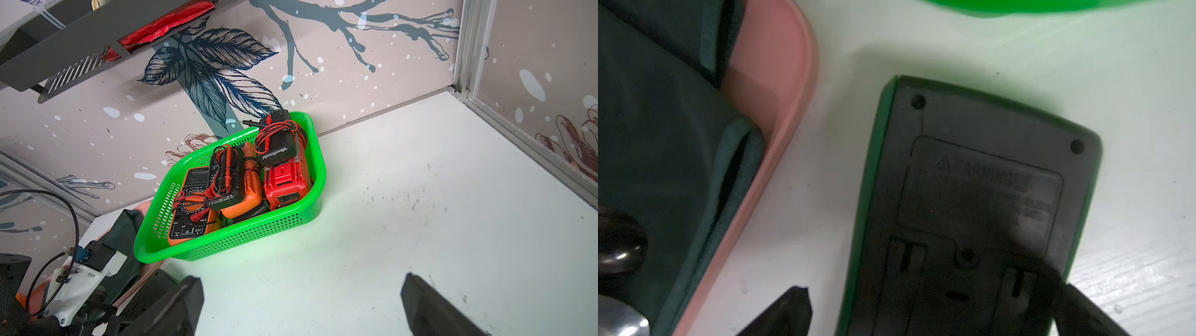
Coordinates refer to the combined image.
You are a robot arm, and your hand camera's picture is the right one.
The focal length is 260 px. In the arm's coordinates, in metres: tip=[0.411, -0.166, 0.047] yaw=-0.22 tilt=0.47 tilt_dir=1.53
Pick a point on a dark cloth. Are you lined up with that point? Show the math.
Dark cloth: pixel (648, 106)
Going straight down, the gripper lands at: (931, 296)
Gap right in the picture ≈ -0.143 m
Gap up in the picture ≈ 0.072 m
Picture right, in the arm's axes = (cos(yaw), sin(yaw)) = (cos(-0.22), sin(-0.22)) = (0.976, -0.218)
Picture up, in the arm's axes = (-sin(yaw), cos(yaw)) = (0.218, 0.976)
Move = gap right × picture right + gap up × picture up = -0.143 × (0.976, -0.218) + 0.072 × (0.218, 0.976) = (-0.124, 0.101) m
Target = tip + move = (0.411, -0.166) + (-0.124, 0.101) = (0.287, -0.065) m
Distance to move = √((-0.124)² + 0.101²) = 0.160 m
Lined up (within 0.02 m)? 0.160 ≥ 0.02, so no
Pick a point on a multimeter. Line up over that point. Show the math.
Multimeter: pixel (974, 204)
Going straight down, the gripper lands at: (931, 296)
Gap right in the picture ≈ 0.015 m
Gap up in the picture ≈ 0.033 m
Picture right, in the arm's axes = (cos(yaw), sin(yaw)) = (cos(-0.22), sin(-0.22)) = (0.976, -0.218)
Picture up, in the arm's axes = (-sin(yaw), cos(yaw)) = (0.218, 0.976)
Move = gap right × picture right + gap up × picture up = 0.015 × (0.976, -0.218) + 0.033 × (0.218, 0.976) = (0.022, 0.029) m
Target = tip + move = (0.411, -0.166) + (0.022, 0.029) = (0.433, -0.137) m
Distance to move = √(0.022² + 0.029²) = 0.036 m
Already lined up (within 0.02 m)? 0.036 ≥ 0.02, so no
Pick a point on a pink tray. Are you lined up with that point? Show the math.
Pink tray: pixel (790, 86)
Going straight down, the gripper lands at: (931, 296)
Gap right in the picture ≈ -0.073 m
Gap up in the picture ≈ 0.081 m
Picture right, in the arm's axes = (cos(yaw), sin(yaw)) = (cos(-0.22), sin(-0.22)) = (0.976, -0.218)
Picture up, in the arm's axes = (-sin(yaw), cos(yaw)) = (0.218, 0.976)
Move = gap right × picture right + gap up × picture up = -0.073 × (0.976, -0.218) + 0.081 × (0.218, 0.976) = (-0.054, 0.095) m
Target = tip + move = (0.411, -0.166) + (-0.054, 0.095) = (0.357, -0.071) m
Distance to move = √((-0.054)² + 0.095²) = 0.109 m
Lined up (within 0.02 m)? 0.109 ≥ 0.02, so no
